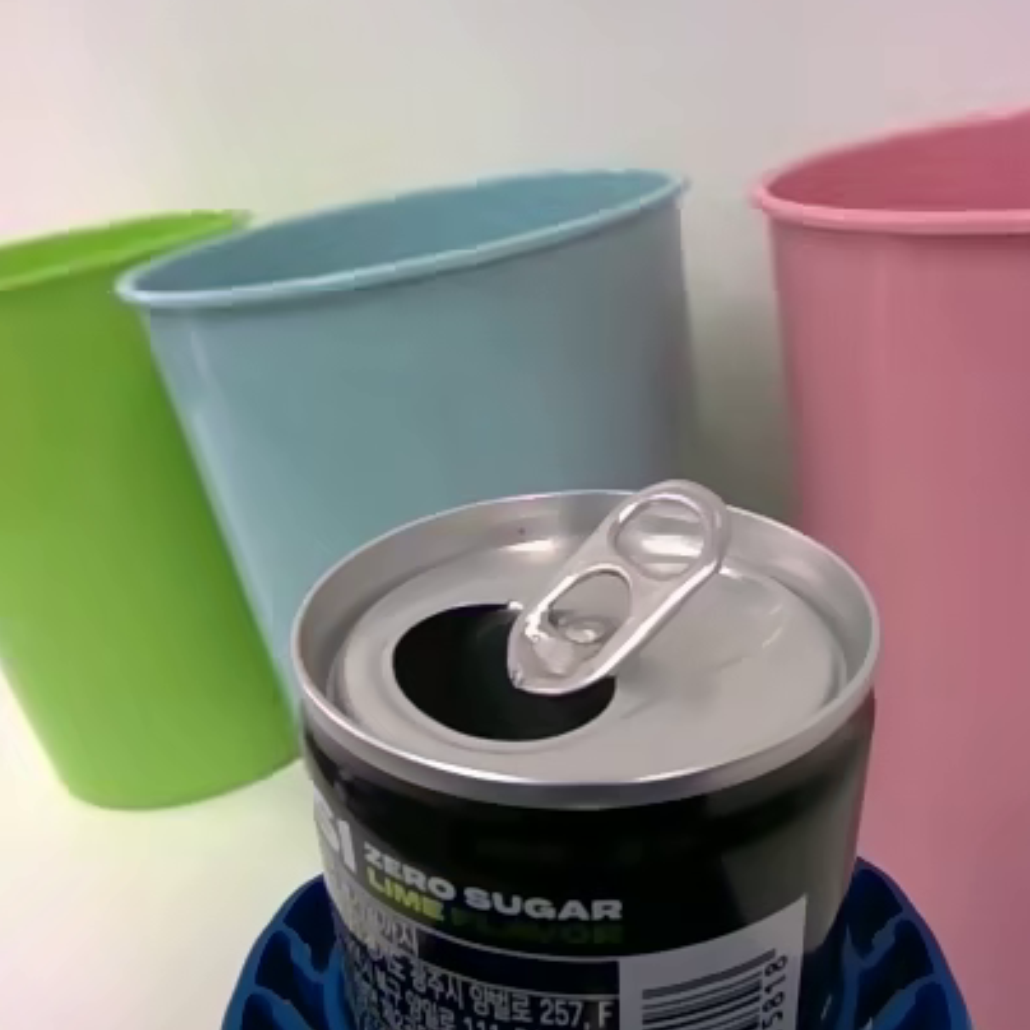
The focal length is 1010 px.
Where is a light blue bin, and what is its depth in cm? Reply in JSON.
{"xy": [317, 391], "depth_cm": 23.6}
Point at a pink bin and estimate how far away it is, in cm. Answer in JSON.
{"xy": [1005, 386], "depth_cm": 18.3}
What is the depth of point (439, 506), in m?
0.25
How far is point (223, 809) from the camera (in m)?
0.42
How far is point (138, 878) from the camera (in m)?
0.39
